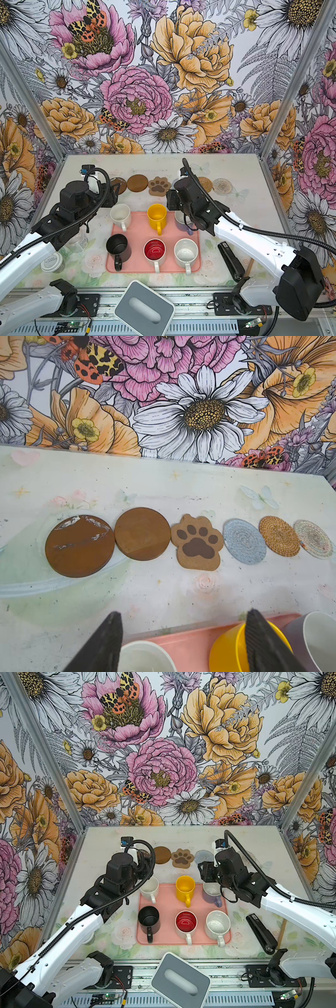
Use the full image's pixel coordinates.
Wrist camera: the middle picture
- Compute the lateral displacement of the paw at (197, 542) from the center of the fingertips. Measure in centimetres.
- Estimate: 3.1 centimetres to the right.
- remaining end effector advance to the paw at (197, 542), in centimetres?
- 30.2 centimetres forward.
